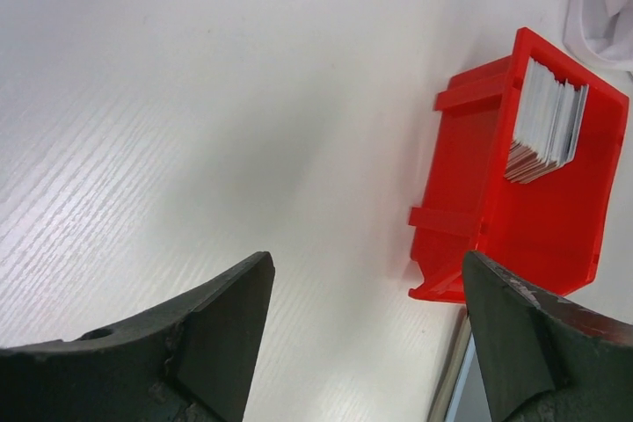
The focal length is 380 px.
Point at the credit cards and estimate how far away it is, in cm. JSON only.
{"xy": [545, 123], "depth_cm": 24.3}
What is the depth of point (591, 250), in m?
0.274
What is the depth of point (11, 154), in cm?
18.3
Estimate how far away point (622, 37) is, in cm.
34.1
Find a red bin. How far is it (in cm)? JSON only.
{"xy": [538, 224], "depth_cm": 31.1}
